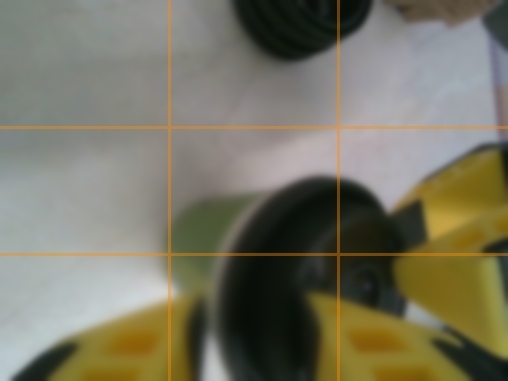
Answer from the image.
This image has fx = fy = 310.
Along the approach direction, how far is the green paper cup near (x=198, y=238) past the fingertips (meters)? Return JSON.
{"estimate_m": 0.048}

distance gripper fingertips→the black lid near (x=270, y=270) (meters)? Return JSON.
{"estimate_m": 0.013}

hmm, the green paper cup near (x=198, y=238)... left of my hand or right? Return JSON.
{"estimate": "left"}

